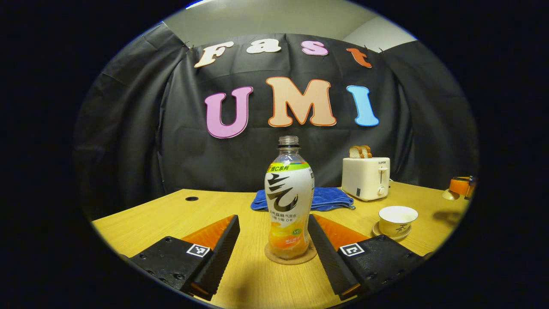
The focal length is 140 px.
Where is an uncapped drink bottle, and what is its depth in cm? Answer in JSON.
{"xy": [288, 201], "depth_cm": 15.2}
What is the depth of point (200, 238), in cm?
8.2
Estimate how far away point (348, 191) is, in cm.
50.7
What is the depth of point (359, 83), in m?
0.663
